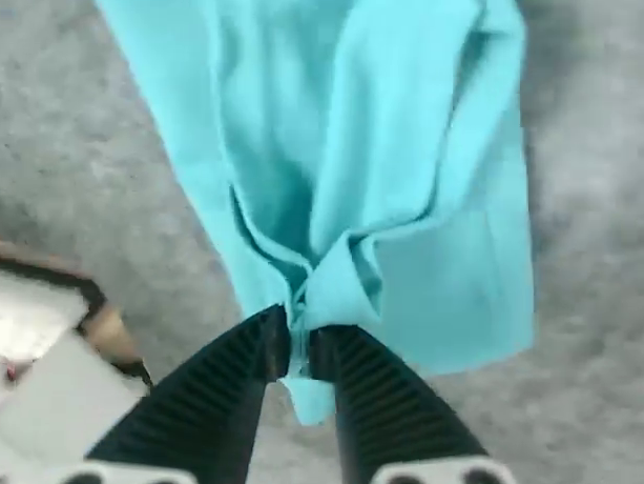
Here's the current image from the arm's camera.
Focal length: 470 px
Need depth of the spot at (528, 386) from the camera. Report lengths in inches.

8 in

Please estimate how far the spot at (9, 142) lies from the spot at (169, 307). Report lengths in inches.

4 in

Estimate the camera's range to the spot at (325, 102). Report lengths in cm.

14 cm

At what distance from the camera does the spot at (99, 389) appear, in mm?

215 mm

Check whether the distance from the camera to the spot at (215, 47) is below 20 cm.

Yes

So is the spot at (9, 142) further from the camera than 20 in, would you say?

No

